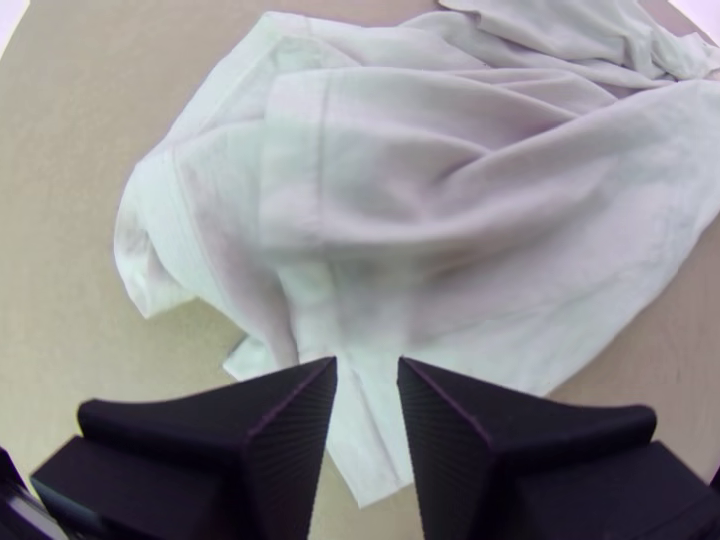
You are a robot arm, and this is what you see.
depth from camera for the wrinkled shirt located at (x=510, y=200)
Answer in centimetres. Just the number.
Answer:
14.1
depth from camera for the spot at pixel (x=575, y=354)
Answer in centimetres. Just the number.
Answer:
15.1
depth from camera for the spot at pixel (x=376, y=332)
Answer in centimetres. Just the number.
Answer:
14.1
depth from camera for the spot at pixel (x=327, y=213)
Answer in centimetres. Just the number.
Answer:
12.7
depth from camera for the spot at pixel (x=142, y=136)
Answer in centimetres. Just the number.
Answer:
14.0
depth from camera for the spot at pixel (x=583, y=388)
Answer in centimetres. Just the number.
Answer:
16.2
